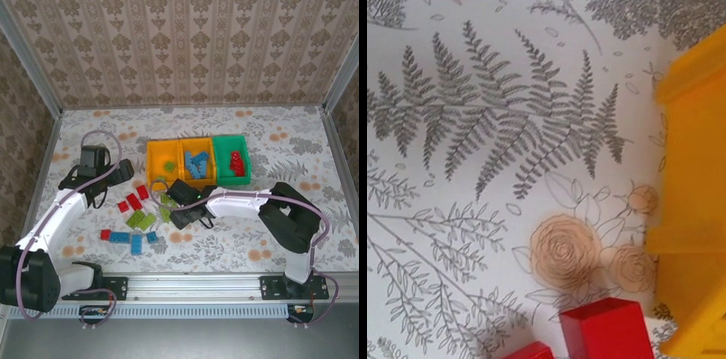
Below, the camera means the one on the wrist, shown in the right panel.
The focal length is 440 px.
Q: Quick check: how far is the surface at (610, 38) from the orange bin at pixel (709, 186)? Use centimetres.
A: 11.8 cm.
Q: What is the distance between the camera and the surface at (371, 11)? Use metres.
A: 0.230 m.
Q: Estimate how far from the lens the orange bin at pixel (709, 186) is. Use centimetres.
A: 20.8 cm.
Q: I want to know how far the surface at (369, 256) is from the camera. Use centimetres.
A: 20.9 cm.
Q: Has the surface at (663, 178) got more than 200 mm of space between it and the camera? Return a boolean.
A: True
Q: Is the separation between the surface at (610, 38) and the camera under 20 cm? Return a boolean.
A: False
